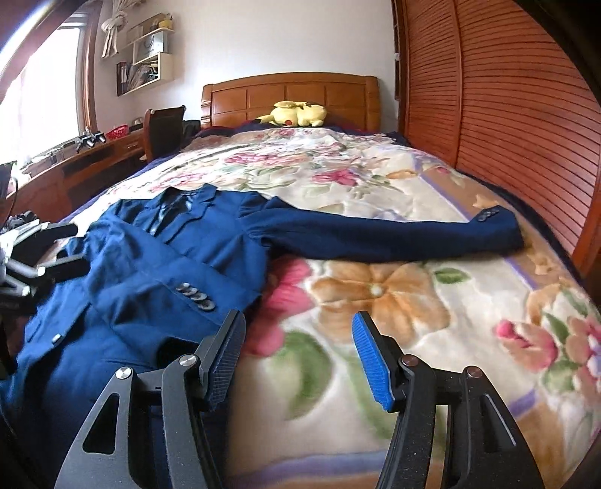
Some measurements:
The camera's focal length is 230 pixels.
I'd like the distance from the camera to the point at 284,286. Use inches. I'd say 10.2 in.
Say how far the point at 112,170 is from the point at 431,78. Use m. It comes to 2.136 m.
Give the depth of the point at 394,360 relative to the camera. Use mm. 75 mm.
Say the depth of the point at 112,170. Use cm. It's roughly 122.8 cm from the lens.
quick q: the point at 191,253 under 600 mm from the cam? Yes.
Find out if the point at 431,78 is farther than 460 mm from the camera Yes.
